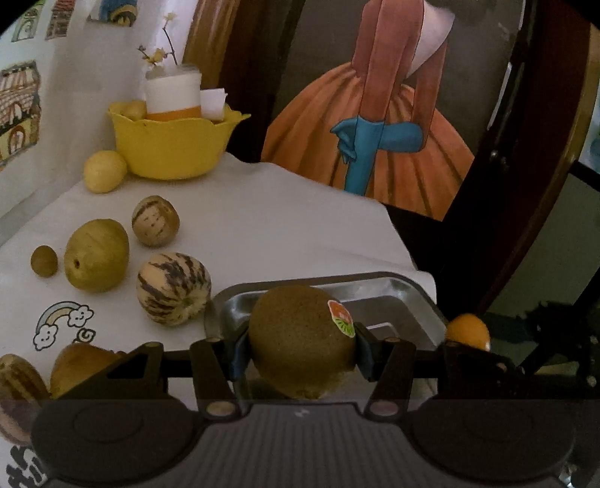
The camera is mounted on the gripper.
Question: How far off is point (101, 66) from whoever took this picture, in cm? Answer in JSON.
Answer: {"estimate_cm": 23.2}

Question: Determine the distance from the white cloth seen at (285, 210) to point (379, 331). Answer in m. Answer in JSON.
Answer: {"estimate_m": 0.208}

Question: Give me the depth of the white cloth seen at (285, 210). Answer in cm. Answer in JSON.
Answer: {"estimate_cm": 36.7}

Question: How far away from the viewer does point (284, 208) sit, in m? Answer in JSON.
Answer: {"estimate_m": 0.371}

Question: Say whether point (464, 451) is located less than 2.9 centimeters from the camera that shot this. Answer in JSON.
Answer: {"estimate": false}

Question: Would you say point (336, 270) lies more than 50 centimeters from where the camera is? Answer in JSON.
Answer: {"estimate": false}

